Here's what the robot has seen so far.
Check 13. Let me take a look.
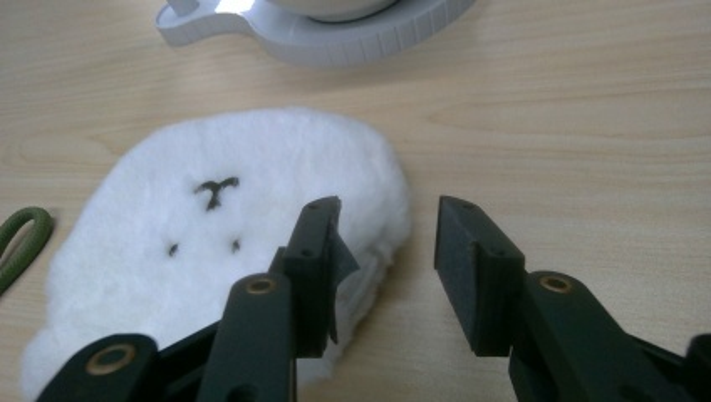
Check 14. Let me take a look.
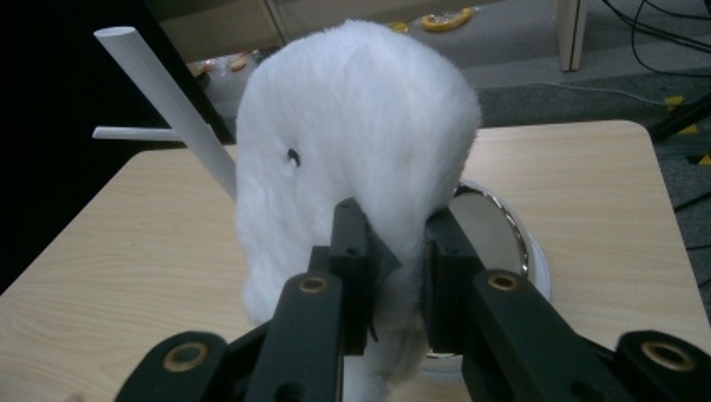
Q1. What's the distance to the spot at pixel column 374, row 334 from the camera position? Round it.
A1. 10 cm.

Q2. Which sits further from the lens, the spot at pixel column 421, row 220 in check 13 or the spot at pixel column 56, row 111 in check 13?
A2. The spot at pixel column 56, row 111 in check 13.

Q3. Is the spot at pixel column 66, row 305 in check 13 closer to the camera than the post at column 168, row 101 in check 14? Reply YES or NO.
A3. YES.

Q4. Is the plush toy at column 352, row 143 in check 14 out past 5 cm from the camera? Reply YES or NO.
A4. YES.

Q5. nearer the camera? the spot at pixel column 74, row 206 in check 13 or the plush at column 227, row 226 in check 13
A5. The plush at column 227, row 226 in check 13.

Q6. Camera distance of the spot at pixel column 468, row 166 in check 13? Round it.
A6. 16 cm.

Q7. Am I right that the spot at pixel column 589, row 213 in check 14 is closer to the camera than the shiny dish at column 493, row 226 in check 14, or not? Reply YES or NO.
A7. NO.

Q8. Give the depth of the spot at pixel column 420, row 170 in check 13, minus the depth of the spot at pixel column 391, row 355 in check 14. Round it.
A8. 6 cm.

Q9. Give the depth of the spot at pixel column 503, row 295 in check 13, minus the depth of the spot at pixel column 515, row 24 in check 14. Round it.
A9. -177 cm.

